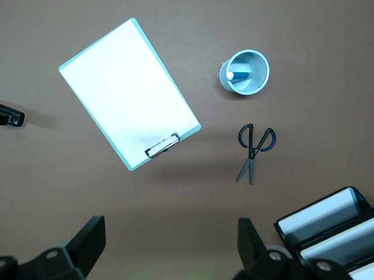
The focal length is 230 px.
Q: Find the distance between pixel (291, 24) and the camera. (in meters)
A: 0.538 meters
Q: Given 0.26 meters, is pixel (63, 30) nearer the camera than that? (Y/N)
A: N
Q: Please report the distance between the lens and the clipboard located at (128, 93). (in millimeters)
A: 557 millimeters
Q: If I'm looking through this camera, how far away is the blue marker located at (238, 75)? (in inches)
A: 19.5 inches
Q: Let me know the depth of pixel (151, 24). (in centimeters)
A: 53.0 centimeters
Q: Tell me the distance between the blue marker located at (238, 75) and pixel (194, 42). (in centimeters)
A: 14.0 centimeters
